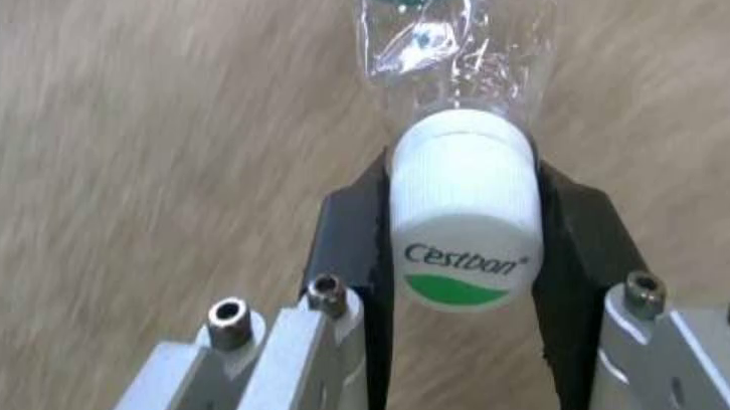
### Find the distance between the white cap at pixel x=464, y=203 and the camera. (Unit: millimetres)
about 101 mm

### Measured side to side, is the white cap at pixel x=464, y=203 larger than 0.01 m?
yes

